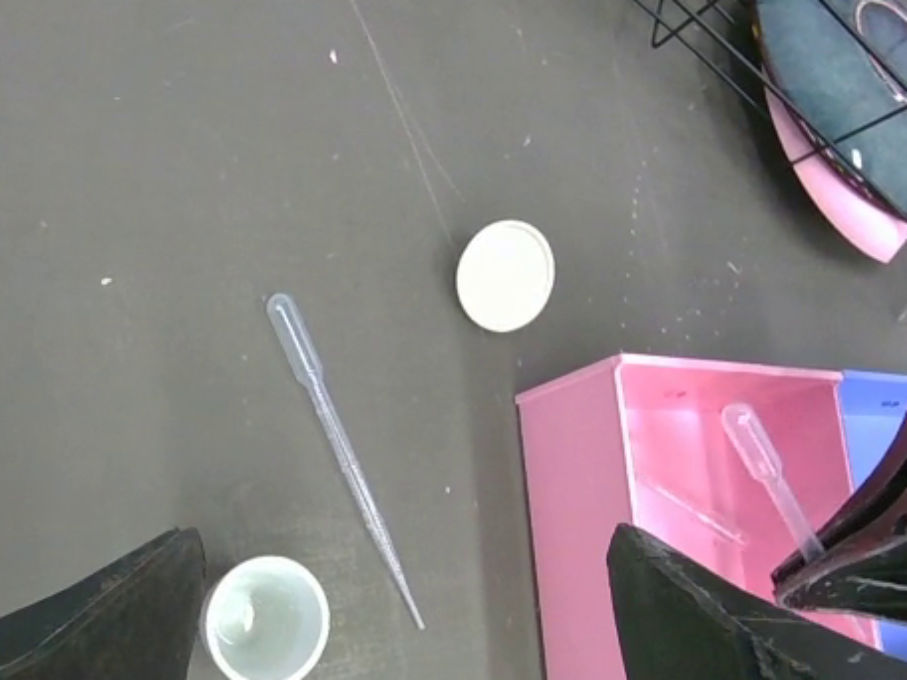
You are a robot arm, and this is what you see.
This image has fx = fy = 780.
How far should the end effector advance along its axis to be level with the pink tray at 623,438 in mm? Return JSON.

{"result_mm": 127}

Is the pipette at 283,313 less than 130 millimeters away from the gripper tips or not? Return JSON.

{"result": false}

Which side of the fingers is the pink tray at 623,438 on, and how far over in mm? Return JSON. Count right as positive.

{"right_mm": 90}

